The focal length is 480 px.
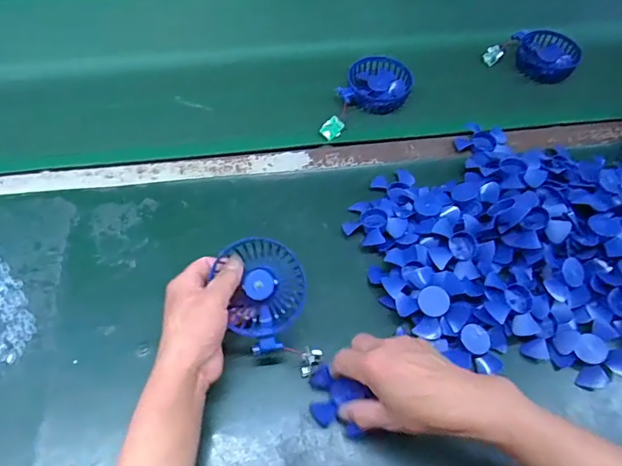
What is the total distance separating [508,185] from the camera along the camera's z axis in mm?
572

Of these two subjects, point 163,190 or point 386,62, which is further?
point 386,62

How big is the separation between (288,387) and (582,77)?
3.281ft

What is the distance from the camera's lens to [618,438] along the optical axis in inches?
18.23

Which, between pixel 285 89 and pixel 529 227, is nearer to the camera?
pixel 529 227

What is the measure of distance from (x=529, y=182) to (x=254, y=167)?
1.078 feet

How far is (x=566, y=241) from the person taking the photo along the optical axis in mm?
520

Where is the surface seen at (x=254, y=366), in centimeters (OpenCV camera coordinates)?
(-5.7, 13.5, 48.5)

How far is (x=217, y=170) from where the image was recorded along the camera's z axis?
1.968 ft

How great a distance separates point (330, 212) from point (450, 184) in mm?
152

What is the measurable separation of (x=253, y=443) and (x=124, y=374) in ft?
0.462

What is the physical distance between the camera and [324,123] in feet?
2.130

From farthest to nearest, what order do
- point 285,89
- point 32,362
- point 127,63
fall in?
point 127,63, point 285,89, point 32,362

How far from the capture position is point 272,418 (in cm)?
45.1

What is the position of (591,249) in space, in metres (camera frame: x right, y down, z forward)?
(0.306, 0.018, 0.529)

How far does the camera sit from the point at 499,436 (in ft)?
1.159

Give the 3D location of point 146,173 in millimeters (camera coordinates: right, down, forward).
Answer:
(-203, -74, 593)

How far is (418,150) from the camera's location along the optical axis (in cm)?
63.8

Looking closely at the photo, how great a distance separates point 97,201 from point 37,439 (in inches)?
10.26

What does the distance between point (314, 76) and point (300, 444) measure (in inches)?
18.42

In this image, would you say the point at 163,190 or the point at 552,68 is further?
the point at 552,68

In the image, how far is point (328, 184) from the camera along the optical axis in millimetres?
593

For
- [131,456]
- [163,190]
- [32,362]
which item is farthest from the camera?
[163,190]
